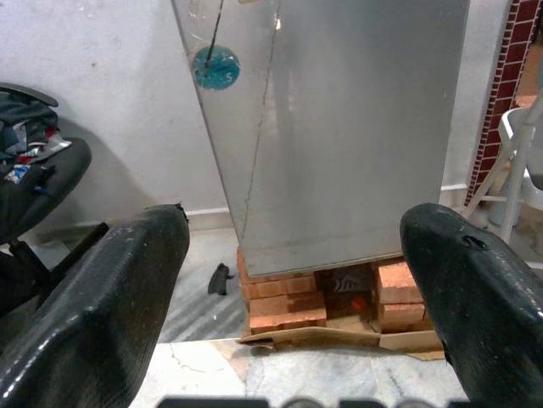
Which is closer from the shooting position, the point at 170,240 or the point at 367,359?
the point at 170,240

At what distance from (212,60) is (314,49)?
16.2 cm

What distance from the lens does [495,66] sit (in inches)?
37.85

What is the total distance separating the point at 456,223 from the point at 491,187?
3.337 ft

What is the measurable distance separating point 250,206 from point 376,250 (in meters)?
0.316

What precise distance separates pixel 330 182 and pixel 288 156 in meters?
0.103

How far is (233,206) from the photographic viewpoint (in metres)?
0.716

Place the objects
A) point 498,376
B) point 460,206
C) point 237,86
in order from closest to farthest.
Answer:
point 498,376, point 237,86, point 460,206

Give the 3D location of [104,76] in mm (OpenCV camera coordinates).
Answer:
(-513, -384, 1052)

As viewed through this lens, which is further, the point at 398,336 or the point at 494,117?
the point at 494,117

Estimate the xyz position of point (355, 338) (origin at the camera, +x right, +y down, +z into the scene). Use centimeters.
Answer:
(20.4, 33.7, 86.1)

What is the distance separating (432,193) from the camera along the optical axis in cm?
73.1

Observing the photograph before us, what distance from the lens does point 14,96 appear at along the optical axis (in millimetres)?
1009

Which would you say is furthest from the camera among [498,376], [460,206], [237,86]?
[460,206]

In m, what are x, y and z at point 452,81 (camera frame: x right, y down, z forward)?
(0.310, -0.210, 0.595)

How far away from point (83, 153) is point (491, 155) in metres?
1.249

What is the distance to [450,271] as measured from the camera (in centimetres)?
7.6

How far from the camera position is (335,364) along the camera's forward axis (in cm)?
84.5

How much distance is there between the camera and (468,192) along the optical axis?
3.818 ft

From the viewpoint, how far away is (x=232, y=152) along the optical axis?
640mm

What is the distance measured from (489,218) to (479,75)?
45.4 cm

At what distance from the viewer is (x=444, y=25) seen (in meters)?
0.542

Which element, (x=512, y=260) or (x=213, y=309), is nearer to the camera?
(x=512, y=260)
